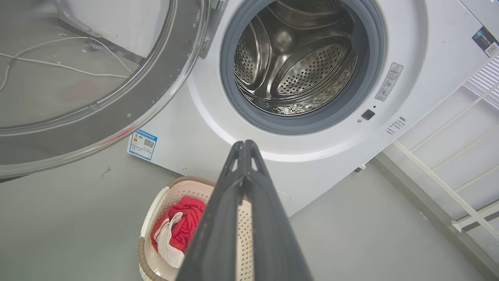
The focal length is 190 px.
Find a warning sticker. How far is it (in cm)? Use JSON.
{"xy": [395, 68], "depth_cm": 39.1}
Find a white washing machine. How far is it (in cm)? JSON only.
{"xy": [319, 73], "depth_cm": 78.3}
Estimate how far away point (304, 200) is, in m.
0.65
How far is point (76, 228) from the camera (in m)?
0.43
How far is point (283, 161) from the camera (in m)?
0.55
